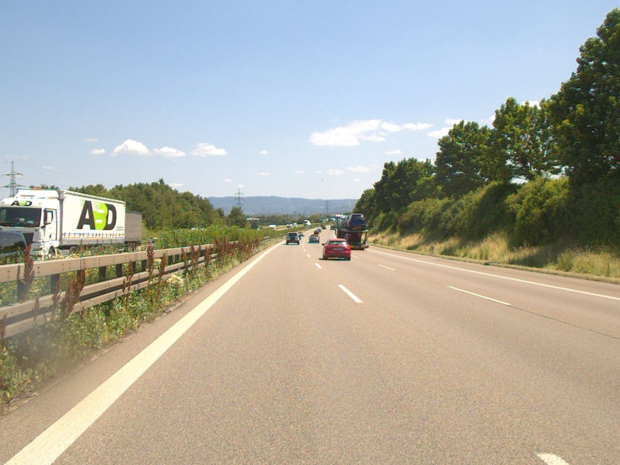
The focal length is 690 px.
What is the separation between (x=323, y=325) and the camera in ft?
40.9

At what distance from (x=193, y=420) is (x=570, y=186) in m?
46.6

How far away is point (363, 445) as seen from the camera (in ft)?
17.2

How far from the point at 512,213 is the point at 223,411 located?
5804 cm

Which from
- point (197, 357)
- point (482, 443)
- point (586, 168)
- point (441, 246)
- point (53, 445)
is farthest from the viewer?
point (441, 246)

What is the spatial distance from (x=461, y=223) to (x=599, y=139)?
99.5 feet

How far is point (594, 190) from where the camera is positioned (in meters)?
43.2

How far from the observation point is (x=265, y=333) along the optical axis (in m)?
11.3

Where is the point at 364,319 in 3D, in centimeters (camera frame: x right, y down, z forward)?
(106, 161, 1345)

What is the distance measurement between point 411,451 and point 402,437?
0.34 m

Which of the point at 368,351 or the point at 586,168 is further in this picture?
the point at 586,168

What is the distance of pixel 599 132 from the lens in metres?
44.0

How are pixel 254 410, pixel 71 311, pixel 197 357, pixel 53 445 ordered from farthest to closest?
pixel 197 357, pixel 71 311, pixel 254 410, pixel 53 445

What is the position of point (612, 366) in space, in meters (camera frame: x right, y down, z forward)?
(3.81, 1.60, 8.81)

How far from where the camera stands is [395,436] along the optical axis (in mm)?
5465

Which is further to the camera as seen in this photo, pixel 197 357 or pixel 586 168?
pixel 586 168

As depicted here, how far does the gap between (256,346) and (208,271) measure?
47.2 feet

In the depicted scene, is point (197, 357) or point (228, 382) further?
point (197, 357)

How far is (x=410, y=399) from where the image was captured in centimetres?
665

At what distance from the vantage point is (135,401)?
6.54 meters

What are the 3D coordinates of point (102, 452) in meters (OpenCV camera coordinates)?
(-1.50, 1.51, 4.97)

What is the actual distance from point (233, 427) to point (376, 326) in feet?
22.6

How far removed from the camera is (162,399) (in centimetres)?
660
